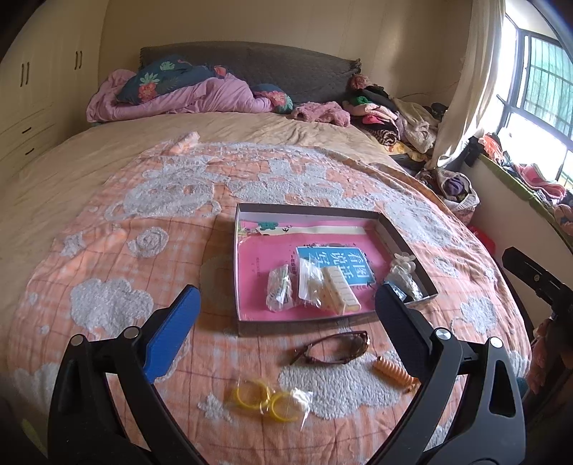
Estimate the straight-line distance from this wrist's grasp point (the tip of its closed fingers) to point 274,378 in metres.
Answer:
0.149

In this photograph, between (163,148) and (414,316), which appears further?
(163,148)

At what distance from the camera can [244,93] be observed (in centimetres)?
125.8

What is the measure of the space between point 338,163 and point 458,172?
1.408 meters

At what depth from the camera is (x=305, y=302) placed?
27.0 centimetres

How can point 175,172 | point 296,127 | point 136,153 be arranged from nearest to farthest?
point 175,172 → point 136,153 → point 296,127

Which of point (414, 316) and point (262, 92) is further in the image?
point (262, 92)

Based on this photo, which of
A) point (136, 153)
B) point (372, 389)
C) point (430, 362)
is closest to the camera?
point (430, 362)

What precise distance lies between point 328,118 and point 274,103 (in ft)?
1.278

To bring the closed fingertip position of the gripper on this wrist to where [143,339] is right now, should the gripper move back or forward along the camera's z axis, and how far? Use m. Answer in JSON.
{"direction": "back", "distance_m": 0.069}

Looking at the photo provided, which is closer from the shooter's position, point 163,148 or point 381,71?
point 163,148

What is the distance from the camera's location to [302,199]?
501 mm

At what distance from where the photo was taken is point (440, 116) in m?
1.505

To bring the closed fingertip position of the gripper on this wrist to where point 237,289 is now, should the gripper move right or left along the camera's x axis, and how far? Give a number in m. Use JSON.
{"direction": "left", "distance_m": 0.060}

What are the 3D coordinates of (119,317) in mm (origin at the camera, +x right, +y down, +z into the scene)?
(-214, 115, 205)

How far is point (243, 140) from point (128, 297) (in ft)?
2.389

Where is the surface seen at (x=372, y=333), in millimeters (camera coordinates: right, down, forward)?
(119, 144, 262)

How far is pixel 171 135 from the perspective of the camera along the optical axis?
79.8cm

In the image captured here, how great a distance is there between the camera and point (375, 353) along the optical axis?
0.790ft

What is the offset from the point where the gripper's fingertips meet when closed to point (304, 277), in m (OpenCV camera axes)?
(0.024, 0.032, 0.163)

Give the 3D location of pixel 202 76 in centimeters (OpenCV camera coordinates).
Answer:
(-57.3, -103.8, 116.3)

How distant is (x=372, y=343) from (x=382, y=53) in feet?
8.425

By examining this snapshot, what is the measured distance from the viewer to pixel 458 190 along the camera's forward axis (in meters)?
1.232

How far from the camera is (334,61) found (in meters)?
1.606

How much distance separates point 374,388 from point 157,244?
378mm

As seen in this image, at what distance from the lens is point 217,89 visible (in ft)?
3.826

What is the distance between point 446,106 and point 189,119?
2214mm
